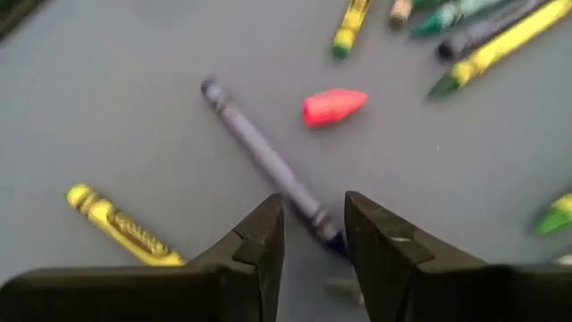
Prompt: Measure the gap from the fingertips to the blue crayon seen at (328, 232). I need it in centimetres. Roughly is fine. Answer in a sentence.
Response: The gap between the jaw tips and the blue crayon seen at (328, 232) is about 1 centimeter.

